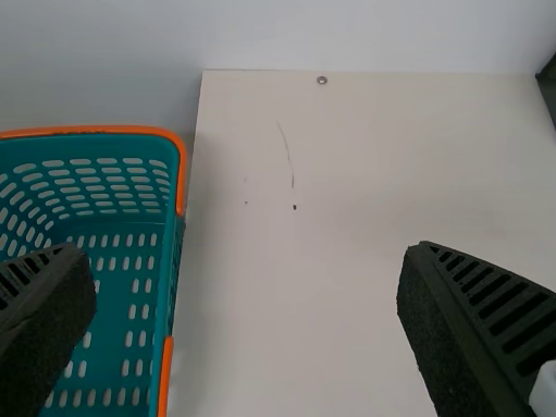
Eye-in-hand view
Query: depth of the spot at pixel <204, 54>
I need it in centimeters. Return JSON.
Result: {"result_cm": 58.2}
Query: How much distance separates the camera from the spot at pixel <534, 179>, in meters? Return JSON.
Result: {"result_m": 0.523}
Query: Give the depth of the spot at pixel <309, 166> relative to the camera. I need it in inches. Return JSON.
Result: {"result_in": 20.7}
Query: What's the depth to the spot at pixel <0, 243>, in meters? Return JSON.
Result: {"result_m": 0.507}
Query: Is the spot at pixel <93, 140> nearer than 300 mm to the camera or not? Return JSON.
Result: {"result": false}
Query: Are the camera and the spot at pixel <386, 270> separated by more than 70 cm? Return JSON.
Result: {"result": false}
